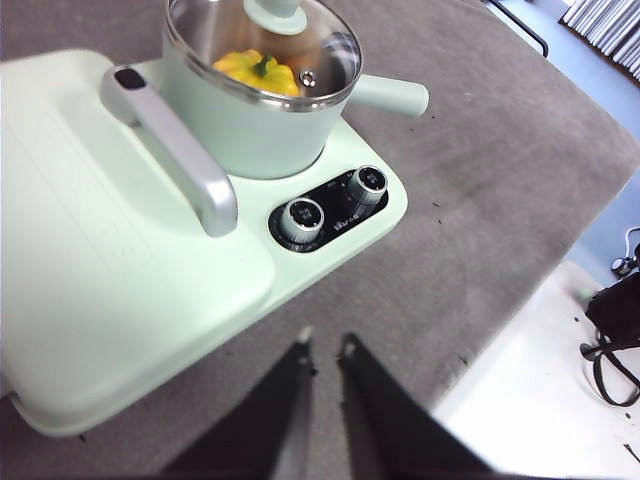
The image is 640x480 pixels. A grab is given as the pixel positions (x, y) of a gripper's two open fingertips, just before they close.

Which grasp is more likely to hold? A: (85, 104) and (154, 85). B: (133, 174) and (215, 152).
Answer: B

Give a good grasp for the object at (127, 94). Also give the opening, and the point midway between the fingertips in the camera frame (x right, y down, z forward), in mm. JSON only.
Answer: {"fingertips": [[119, 165], [207, 136]], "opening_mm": 66, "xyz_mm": [-113, -63, 319]}

